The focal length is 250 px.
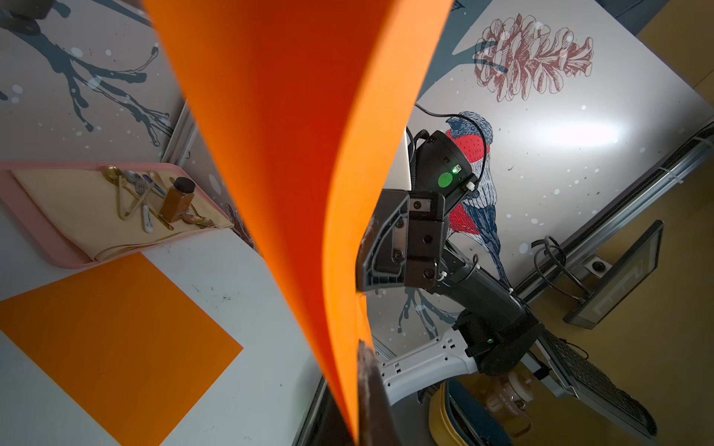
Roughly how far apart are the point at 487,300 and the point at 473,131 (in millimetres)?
433

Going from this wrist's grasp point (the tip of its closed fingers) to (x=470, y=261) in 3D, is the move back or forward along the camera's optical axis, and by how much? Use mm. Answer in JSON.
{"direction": "forward", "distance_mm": 206}

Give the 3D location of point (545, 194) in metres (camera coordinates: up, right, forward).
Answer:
(0.054, 0.463, 0.611)

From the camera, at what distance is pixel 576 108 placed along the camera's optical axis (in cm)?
55.6

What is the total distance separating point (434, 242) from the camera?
0.182 meters

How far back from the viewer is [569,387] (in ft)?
1.570

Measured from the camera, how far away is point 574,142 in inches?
22.53

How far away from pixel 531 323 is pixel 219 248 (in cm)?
69.8

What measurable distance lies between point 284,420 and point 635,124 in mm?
922

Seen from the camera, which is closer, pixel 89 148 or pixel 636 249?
pixel 636 249

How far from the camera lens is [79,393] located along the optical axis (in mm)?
339

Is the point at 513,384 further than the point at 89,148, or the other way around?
the point at 513,384

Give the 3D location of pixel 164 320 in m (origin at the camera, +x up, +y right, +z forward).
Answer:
(-0.179, -0.356, 0.469)

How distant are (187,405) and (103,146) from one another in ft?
2.029

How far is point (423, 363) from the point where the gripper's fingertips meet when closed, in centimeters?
42.6

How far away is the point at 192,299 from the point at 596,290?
2.585ft

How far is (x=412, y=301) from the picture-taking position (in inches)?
30.03

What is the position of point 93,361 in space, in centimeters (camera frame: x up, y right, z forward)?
(-19.9, -38.6, 36.9)

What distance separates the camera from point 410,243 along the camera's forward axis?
0.181 metres

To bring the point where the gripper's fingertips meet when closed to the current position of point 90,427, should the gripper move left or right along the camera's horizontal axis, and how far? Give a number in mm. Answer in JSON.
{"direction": "left", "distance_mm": 342}

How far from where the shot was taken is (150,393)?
1.256 feet

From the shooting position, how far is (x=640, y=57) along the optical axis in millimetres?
510

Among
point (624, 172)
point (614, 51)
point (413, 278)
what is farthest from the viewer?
point (624, 172)

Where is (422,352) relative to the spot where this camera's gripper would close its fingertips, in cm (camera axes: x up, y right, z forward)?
(-18.2, 12.4, 36.9)

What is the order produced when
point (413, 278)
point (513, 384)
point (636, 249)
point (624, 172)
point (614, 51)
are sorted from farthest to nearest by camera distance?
1. point (513, 384)
2. point (624, 172)
3. point (614, 51)
4. point (636, 249)
5. point (413, 278)

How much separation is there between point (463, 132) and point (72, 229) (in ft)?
2.748

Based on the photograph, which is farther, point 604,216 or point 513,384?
point 513,384
